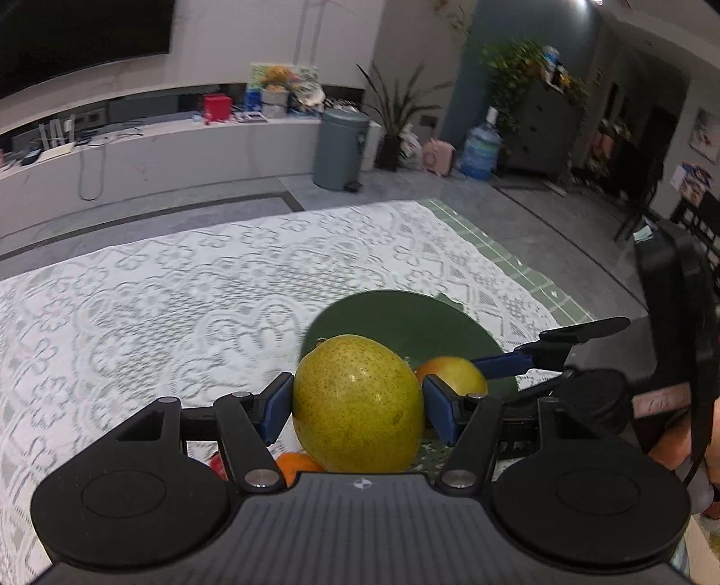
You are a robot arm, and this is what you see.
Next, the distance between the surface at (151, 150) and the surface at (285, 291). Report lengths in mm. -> 1377 millimetres
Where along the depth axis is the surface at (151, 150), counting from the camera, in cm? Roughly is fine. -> 124 centimetres
